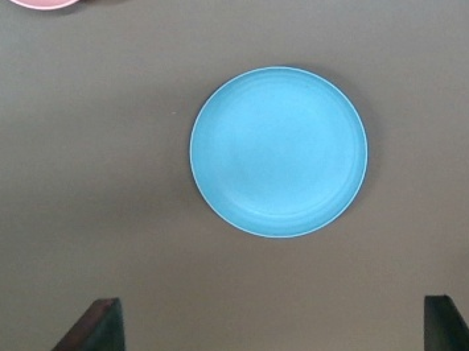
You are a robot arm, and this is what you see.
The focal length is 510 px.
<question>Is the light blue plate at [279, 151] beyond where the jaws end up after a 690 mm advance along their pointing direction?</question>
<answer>No</answer>
